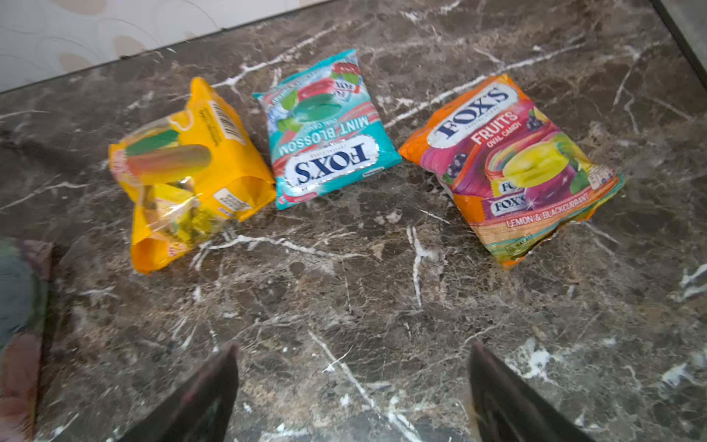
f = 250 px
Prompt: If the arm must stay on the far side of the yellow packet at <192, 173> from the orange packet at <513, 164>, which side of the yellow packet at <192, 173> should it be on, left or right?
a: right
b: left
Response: b

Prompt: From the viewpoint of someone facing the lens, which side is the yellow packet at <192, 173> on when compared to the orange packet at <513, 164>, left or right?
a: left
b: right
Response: b

